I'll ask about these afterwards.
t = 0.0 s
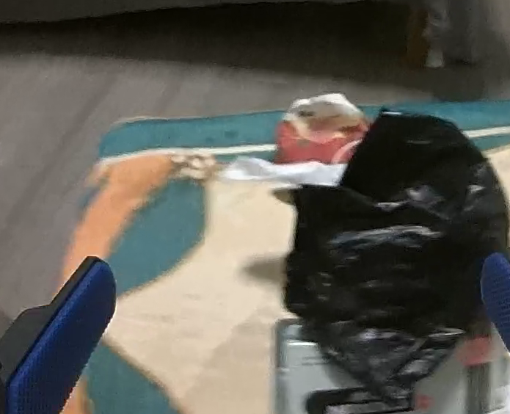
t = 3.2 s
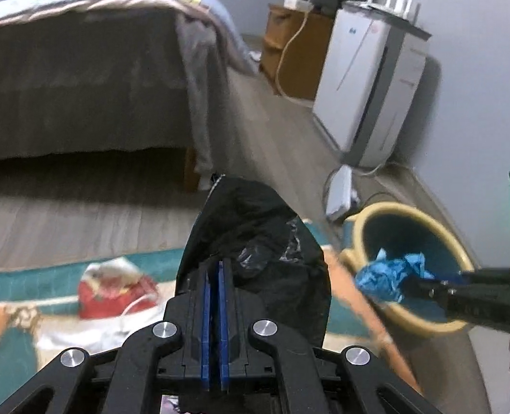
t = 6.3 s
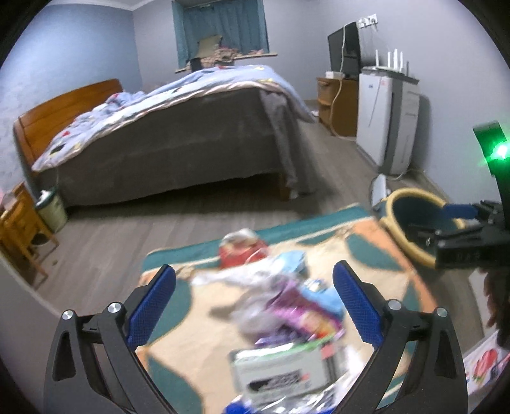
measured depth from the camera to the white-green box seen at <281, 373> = 170 millimeters
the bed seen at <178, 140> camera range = 713 millimeters
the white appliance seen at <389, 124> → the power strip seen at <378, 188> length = 364 millimeters
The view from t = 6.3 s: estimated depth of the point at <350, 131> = 1409 millimeters
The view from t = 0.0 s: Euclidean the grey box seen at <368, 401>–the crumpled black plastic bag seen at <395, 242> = 96 millimeters
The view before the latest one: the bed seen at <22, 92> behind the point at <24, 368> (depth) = 313 millimeters
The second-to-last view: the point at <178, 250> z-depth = 364 millimeters
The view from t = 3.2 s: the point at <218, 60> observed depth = 589 millimeters
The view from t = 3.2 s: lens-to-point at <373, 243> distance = 511 millimeters
